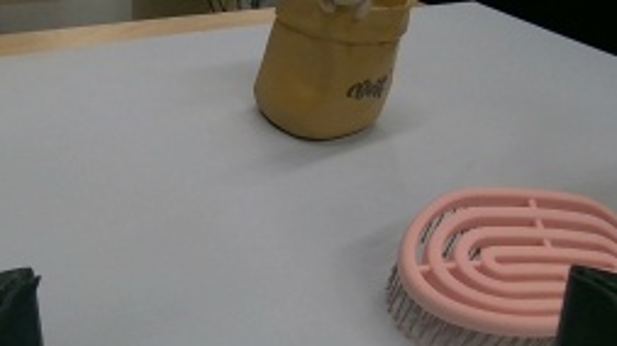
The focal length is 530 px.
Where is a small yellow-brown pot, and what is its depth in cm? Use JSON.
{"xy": [330, 54], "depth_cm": 28.5}
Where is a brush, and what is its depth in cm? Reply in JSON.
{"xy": [493, 244], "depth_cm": 20.6}
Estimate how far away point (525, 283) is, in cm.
19.0
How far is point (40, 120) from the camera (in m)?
0.300
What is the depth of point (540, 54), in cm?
52.4
